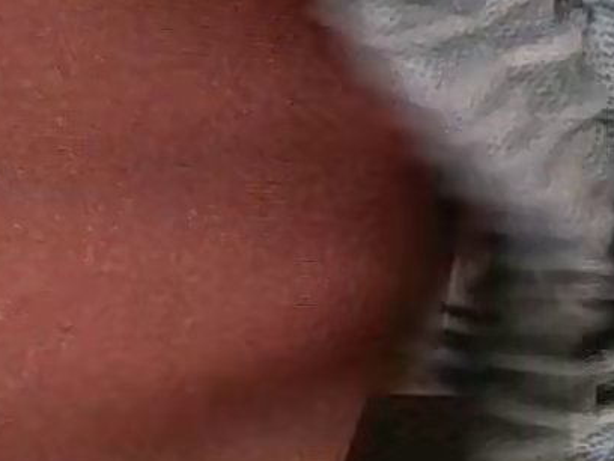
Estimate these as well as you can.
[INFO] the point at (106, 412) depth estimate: 0.135 m
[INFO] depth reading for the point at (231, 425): 0.142 m
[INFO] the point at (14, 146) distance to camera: 0.120 m
